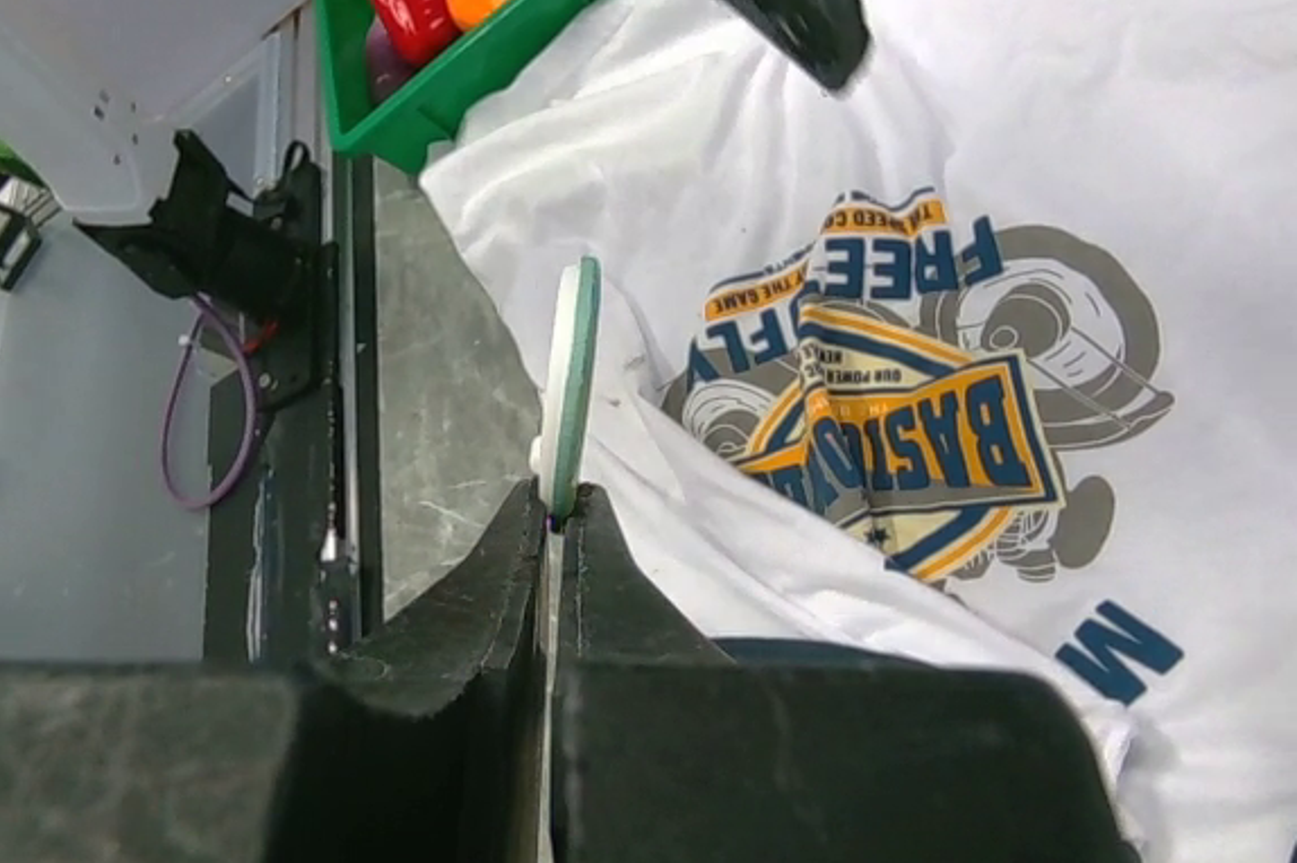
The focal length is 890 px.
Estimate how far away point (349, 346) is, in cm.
59.3
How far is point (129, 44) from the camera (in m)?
0.79
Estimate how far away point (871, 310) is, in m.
0.38
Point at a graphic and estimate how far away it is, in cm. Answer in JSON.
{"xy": [902, 376], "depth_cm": 36.8}
